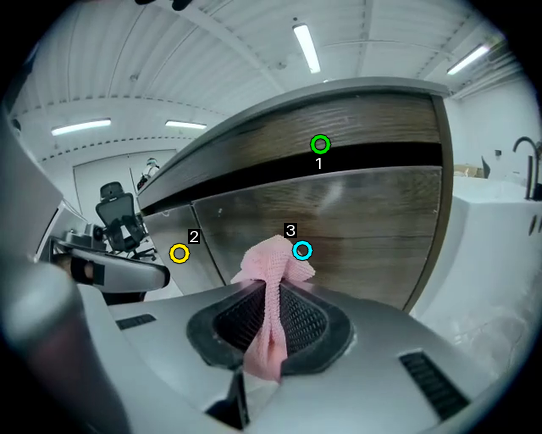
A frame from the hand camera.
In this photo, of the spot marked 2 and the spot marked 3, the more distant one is the spot marked 2.
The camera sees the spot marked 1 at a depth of 0.11 metres.
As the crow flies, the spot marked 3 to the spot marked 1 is 0.13 metres.
